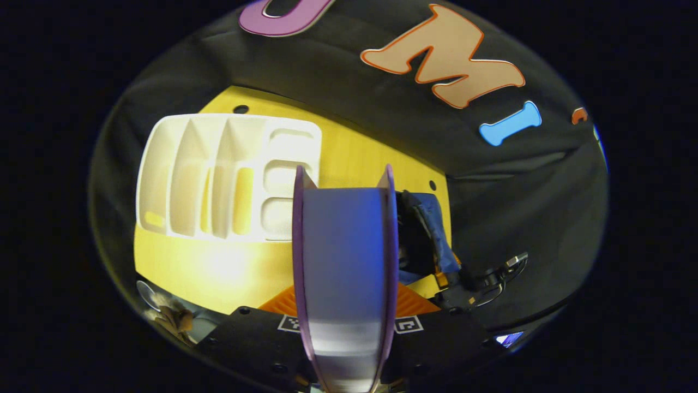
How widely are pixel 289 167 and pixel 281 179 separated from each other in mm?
30

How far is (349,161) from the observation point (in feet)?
1.893

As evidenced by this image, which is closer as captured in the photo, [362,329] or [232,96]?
[362,329]

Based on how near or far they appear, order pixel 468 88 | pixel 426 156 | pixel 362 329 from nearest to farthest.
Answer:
pixel 362 329 → pixel 468 88 → pixel 426 156

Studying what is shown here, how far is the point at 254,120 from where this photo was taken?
0.827 feet

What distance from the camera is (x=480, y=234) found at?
2.217 feet

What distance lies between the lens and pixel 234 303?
0.970 ft

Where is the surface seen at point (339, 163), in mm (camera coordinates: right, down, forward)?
(-32, -134, 559)

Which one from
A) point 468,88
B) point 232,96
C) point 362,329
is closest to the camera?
point 362,329

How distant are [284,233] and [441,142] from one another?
586mm

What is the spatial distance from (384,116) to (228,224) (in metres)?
0.551

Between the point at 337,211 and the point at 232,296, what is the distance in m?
0.449

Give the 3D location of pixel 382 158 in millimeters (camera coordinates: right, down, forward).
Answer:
(127, -180, 642)

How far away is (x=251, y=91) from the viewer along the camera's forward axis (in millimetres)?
456

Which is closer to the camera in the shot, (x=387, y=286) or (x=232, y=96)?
(x=387, y=286)

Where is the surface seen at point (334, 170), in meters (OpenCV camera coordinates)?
(-0.048, -0.106, 0.546)

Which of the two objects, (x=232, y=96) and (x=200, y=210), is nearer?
(x=200, y=210)

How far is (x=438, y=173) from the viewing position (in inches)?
30.98

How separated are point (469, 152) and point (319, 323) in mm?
717

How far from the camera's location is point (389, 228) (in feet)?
0.272

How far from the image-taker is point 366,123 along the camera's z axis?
1.737ft

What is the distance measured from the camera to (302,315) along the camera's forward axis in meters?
0.068

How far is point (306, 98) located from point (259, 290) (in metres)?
0.627
